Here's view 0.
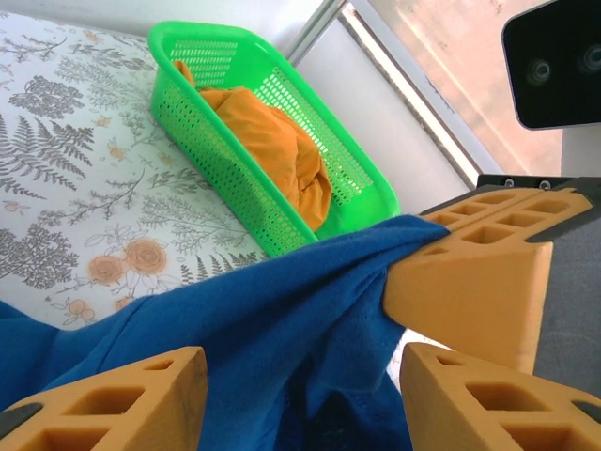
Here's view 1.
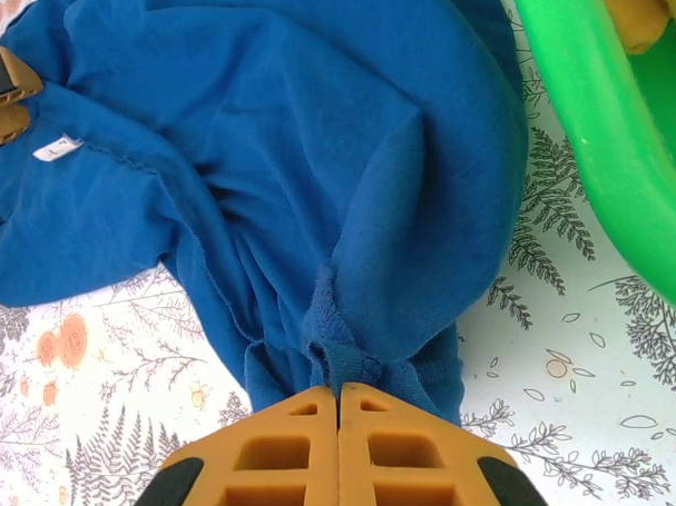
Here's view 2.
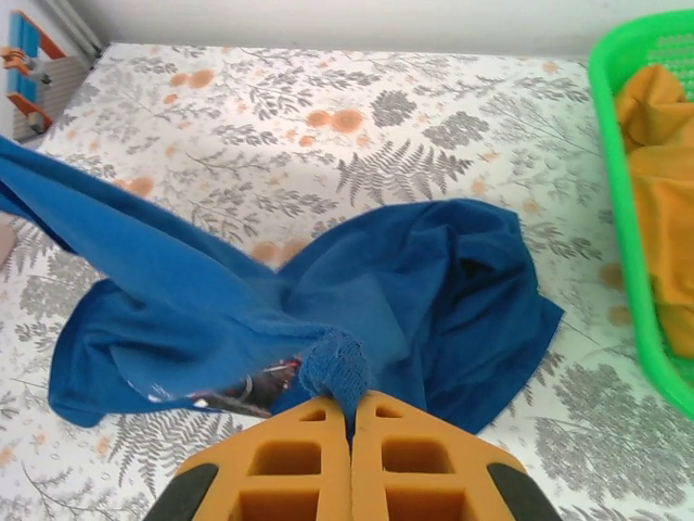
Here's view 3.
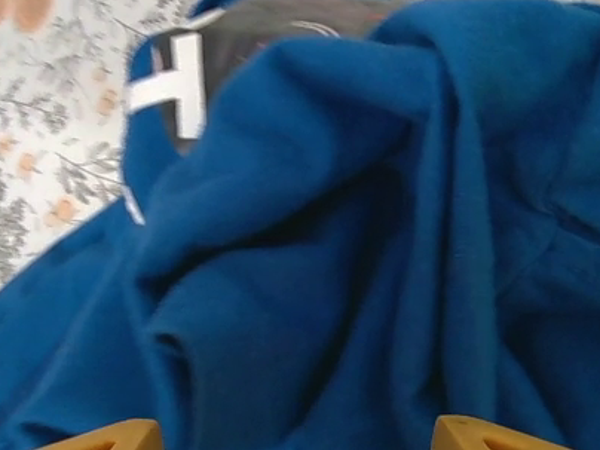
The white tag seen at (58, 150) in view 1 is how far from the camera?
~0.338 meters.
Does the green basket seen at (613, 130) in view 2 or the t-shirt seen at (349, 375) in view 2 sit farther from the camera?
The green basket.
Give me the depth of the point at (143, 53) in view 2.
~0.711 meters.
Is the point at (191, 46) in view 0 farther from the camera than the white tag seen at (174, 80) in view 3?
Yes.
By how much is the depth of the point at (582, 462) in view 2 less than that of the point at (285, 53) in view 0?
0.458 meters.
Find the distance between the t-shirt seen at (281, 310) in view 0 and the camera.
~0.107 meters.
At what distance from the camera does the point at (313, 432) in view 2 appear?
~0.073 meters.
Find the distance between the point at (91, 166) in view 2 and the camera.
~0.617 meters.
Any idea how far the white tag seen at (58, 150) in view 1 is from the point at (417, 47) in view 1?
~0.293 meters.
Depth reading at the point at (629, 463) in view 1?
~0.164 meters.
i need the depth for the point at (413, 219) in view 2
~0.431 meters.
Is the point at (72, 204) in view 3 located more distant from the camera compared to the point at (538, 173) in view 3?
Yes.
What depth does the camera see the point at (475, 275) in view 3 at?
~0.106 meters.
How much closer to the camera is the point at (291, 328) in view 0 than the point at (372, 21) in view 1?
0.102 meters.
